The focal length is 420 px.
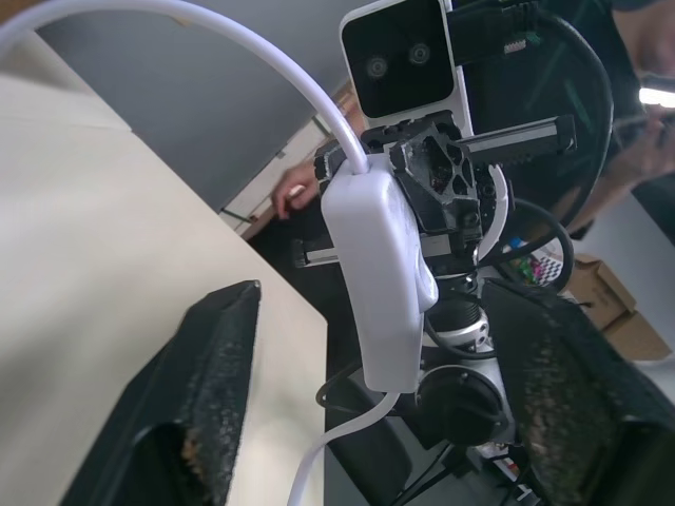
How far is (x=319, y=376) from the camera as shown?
17.96 inches

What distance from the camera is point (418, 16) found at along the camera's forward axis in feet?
0.50

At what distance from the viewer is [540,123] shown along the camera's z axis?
0.14m

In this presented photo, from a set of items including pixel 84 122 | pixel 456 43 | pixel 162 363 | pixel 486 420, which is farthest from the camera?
pixel 84 122

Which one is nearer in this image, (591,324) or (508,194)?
(591,324)

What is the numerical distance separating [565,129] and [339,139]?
0.309 ft

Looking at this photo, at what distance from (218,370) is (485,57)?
0.519 ft

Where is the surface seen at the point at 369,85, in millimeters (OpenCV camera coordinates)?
(13, -70, 170)

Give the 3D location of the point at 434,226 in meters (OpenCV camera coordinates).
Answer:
(0.027, -0.008, 0.115)

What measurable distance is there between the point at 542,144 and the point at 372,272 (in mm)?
93

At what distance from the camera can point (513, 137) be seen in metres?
0.14

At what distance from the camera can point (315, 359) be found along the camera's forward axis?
48.8cm

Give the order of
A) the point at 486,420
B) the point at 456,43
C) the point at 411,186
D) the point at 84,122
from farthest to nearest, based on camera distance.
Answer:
1. the point at 84,122
2. the point at 486,420
3. the point at 456,43
4. the point at 411,186

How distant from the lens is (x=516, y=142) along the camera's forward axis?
14.4cm

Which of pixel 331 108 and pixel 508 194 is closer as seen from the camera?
pixel 331 108

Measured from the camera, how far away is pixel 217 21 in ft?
0.29

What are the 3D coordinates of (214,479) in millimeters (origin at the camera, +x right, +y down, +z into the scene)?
(-20, 36, 67)

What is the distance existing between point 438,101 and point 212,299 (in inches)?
5.05

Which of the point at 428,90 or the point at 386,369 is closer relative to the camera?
the point at 386,369

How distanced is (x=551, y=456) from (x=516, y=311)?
2.7 cm

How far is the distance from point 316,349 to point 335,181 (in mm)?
452

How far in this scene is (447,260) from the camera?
5.87 inches

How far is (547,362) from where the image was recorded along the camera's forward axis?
7.3cm
